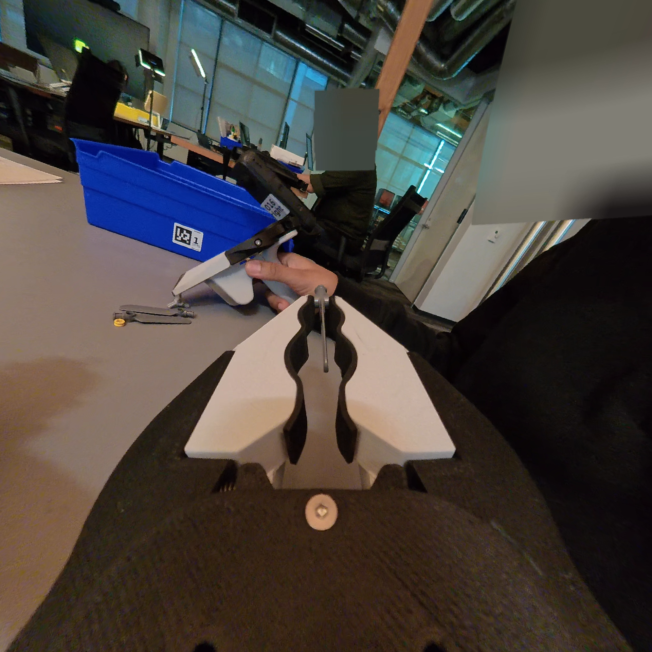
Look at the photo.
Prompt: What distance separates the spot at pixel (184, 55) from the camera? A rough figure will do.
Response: 193 in

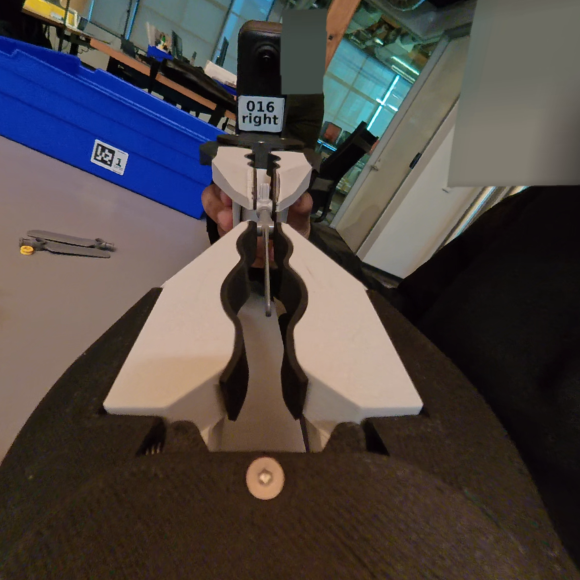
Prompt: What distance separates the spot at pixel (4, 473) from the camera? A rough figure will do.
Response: 2 in

